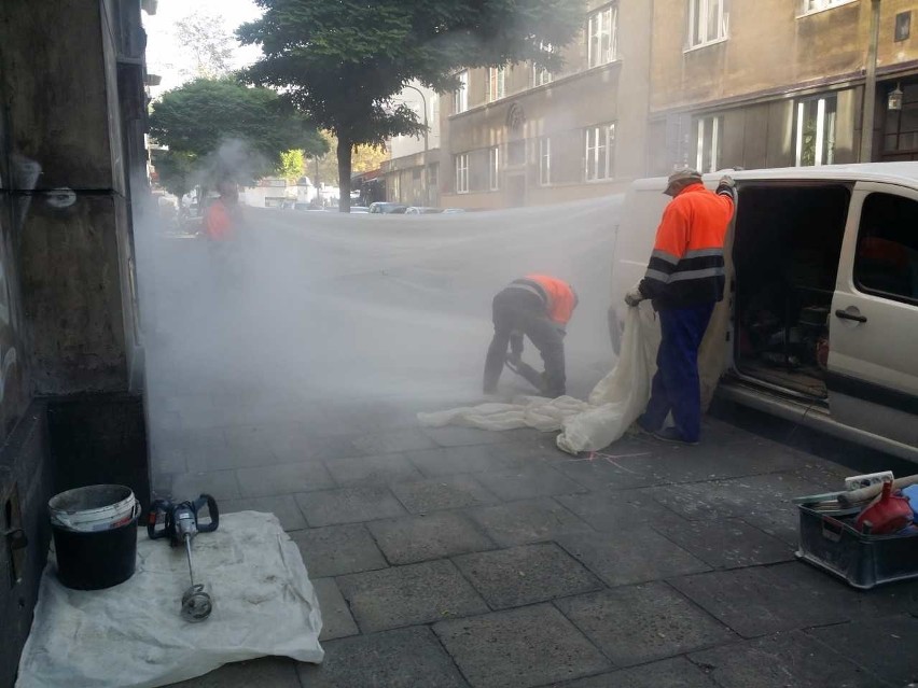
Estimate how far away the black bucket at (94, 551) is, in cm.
319.9
